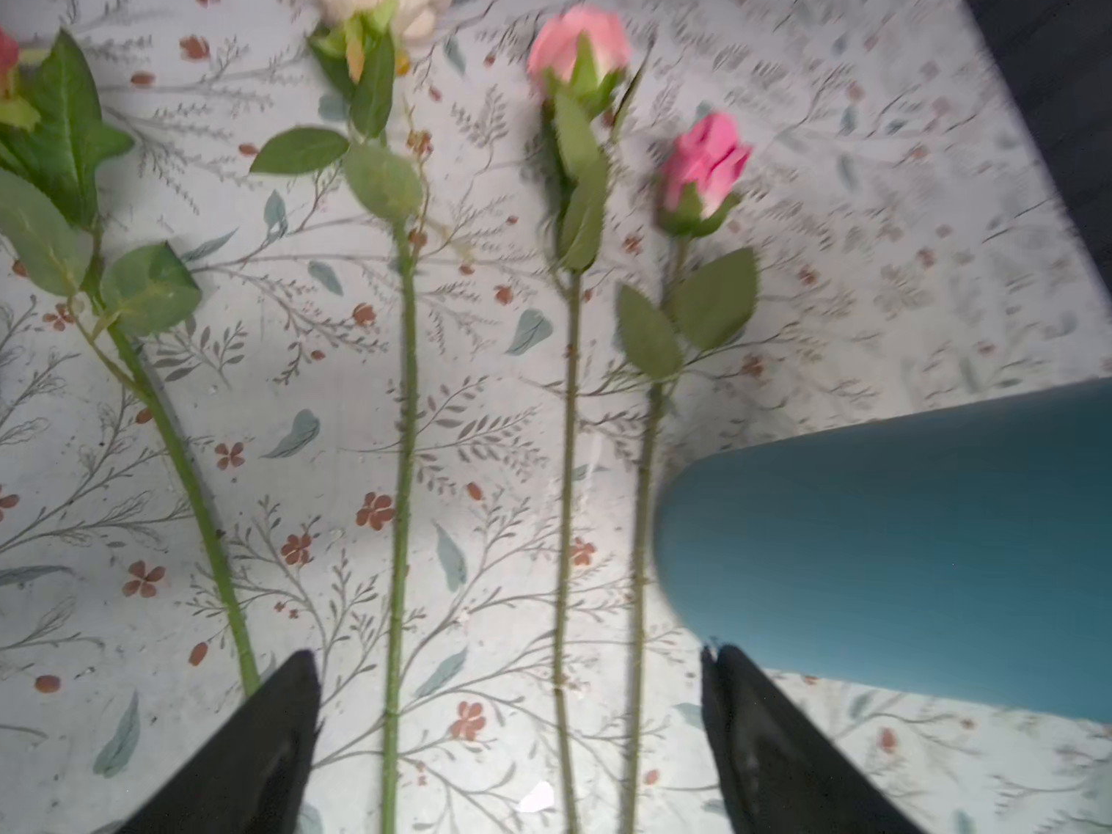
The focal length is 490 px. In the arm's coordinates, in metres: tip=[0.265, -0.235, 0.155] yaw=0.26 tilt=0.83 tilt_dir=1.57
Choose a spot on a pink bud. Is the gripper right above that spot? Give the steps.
Pink bud: pixel (703, 163)
Going straight down, the gripper lands at: (423, 621)
Offset right in the image ≈ 0.148 m
Offset up in the image ≈ 0.232 m
Image right, in the arm's axes = (cos(yaw), sin(yaw)) = (cos(0.26), sin(0.26)) = (0.966, 0.257)
Image up, in the arm's axes = (-sin(yaw), cos(yaw)) = (-0.257, 0.966)
Move = offset right × image right + offset up × image up = 0.148 × (0.966, 0.257) + 0.232 × (-0.257, 0.966) = (0.083, 0.262) m
Target = tip + move = (0.265, -0.235) + (0.083, 0.262) = (0.348, 0.027) m
Length of the move = √(0.083² + 0.262²) = 0.275 m
Lined up (within 0.02 m)? 0.275 ≥ 0.02, so no
